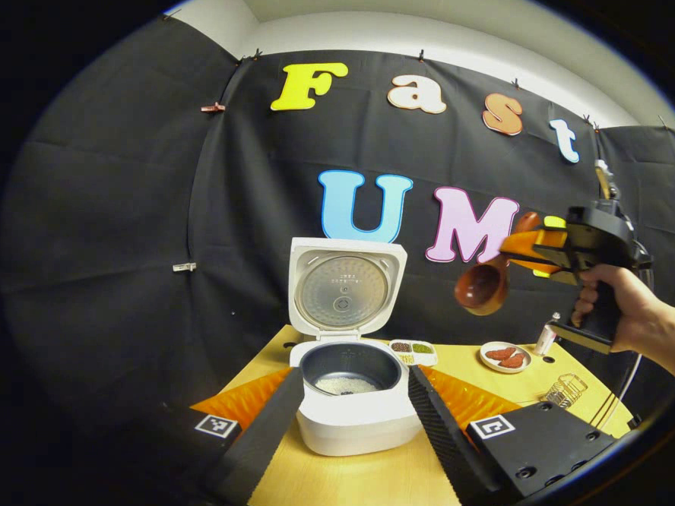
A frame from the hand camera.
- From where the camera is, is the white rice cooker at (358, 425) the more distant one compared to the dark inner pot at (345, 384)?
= Nope
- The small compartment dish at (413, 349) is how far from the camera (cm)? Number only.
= 72.0
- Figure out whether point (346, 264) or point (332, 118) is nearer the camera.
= point (346, 264)
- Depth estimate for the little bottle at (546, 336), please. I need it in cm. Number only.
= 59.2
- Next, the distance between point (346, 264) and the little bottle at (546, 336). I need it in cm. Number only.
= 81.8
